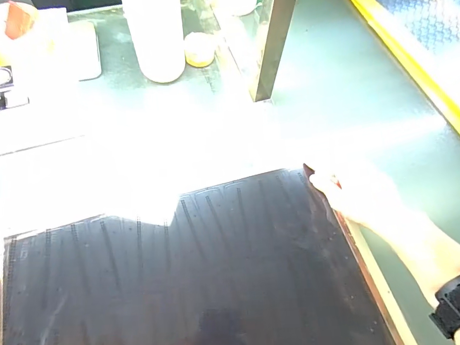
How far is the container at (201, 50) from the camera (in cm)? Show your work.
Endpoints: (199, 32), (199, 67)
Real size: about 6.1 cm
Apparent size = 67 - 32 = 35 px
Focal length: about 300 px
Depth = focal length * real size / apparent size = 300 * 6.1 / 35 = 52.3 cm
